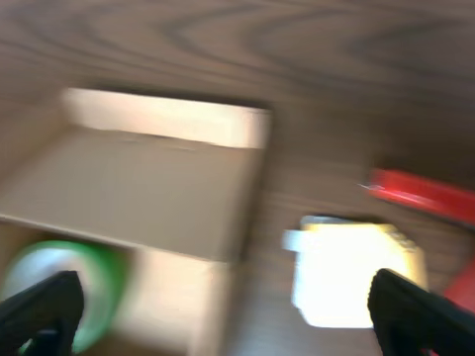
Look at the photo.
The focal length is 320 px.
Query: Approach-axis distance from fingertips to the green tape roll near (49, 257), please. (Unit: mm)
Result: 150 mm more.
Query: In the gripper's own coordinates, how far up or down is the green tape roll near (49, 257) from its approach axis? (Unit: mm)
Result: It's 108 mm down.
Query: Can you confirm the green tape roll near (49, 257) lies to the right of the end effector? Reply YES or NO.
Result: NO.
